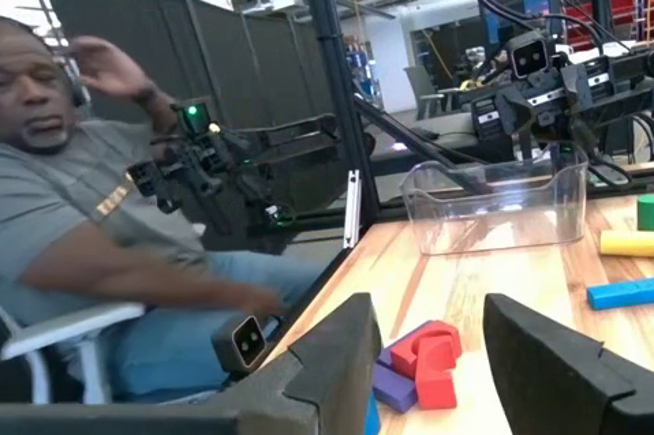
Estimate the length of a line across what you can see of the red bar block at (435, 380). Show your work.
Actual size ~ 6.3 cm
Edges: (434, 337), (436, 408)
Apparent size = sqrt((436 - 434)**2 + (408 - 337)**2) = 71 px
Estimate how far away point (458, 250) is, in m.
0.639
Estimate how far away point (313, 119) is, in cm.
86.0
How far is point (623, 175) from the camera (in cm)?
71.8
